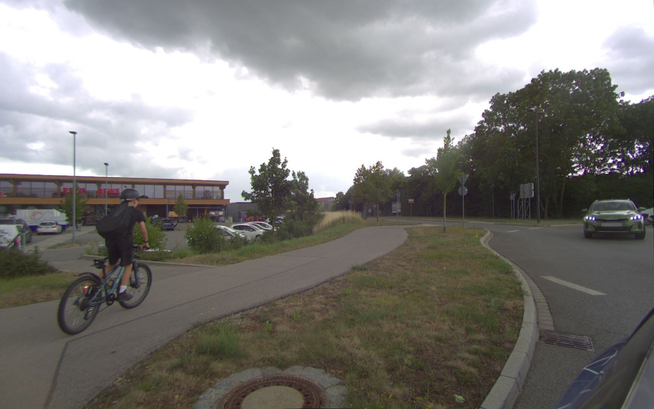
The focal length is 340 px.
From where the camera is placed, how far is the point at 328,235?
16.2 metres

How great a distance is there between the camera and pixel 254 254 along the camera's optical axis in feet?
32.8

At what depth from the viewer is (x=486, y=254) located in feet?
28.8

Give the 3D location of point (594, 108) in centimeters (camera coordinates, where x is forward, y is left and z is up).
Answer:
(3423, -2754, 892)

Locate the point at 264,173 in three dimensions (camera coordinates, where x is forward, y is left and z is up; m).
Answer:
(20.00, 3.45, 1.54)

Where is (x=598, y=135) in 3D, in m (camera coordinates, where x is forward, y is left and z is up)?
(40.03, -32.69, 7.46)

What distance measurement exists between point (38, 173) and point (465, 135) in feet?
250

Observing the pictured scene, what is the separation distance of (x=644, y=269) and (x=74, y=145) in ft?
107

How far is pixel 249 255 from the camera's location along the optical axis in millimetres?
9804

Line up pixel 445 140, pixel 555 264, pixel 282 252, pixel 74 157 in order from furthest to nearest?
1. pixel 74 157
2. pixel 445 140
3. pixel 282 252
4. pixel 555 264

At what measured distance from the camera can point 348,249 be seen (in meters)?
10.8

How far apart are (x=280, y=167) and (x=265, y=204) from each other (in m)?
2.37

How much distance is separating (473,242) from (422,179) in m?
55.3

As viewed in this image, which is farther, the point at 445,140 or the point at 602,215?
the point at 445,140

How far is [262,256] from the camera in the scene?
9694 mm

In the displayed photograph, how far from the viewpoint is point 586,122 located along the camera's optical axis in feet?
124

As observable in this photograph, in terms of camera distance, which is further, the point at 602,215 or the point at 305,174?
the point at 305,174

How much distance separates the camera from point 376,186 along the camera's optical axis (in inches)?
1389

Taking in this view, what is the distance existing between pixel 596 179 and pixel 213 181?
61280 millimetres

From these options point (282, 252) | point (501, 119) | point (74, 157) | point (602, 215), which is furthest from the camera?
point (501, 119)

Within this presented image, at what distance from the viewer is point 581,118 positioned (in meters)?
36.5

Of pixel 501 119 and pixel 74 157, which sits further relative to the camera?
pixel 501 119

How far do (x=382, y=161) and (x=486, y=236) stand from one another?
859 inches
